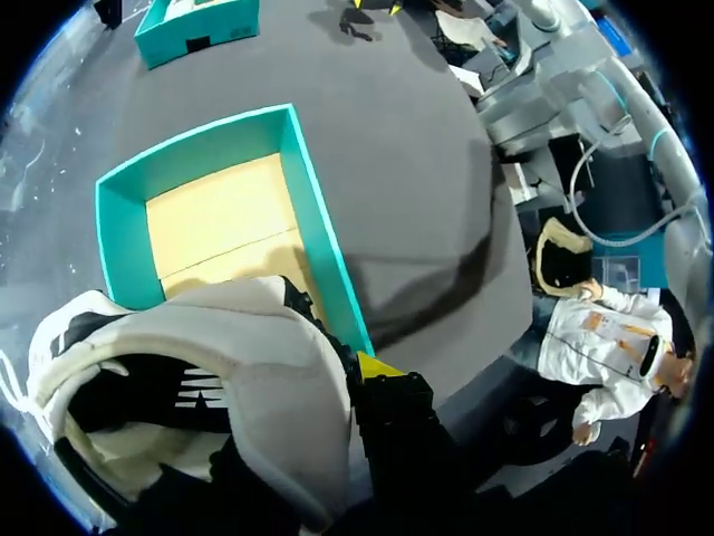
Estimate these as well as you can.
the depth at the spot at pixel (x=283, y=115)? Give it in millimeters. about 264mm
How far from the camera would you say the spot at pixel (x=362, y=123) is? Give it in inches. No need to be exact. about 17in
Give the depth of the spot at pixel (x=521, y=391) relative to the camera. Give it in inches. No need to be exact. about 71in
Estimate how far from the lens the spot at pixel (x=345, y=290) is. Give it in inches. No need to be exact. about 11in
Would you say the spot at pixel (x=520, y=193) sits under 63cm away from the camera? nope
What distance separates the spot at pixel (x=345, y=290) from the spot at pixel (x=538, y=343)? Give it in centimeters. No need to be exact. about 97cm
